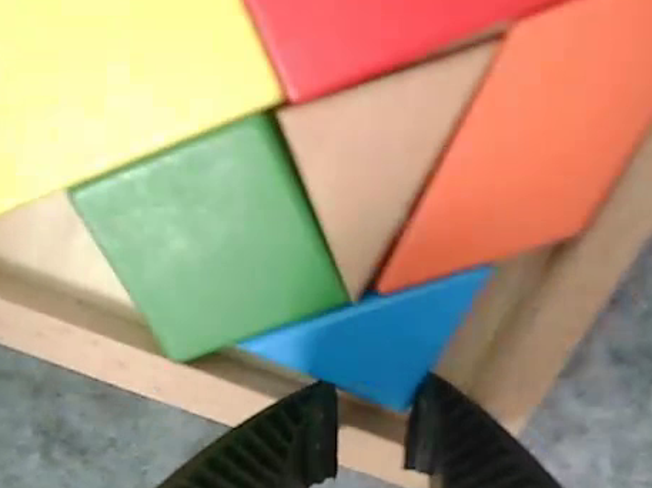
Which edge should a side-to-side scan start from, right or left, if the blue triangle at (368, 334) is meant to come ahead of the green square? right
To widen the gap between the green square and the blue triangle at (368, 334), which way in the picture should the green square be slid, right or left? left
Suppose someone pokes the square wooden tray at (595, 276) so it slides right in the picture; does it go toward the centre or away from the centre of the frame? away from the centre
